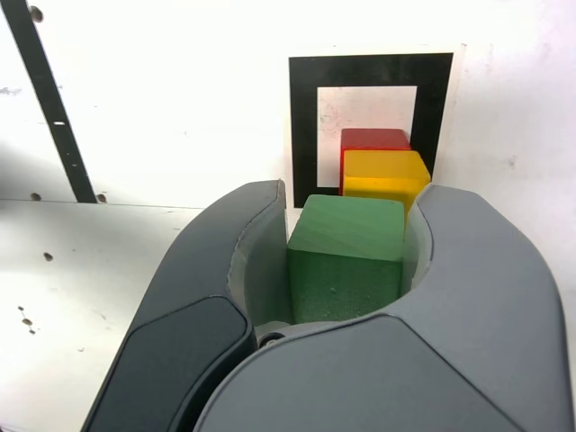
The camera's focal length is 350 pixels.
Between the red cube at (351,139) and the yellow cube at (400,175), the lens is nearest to the yellow cube.
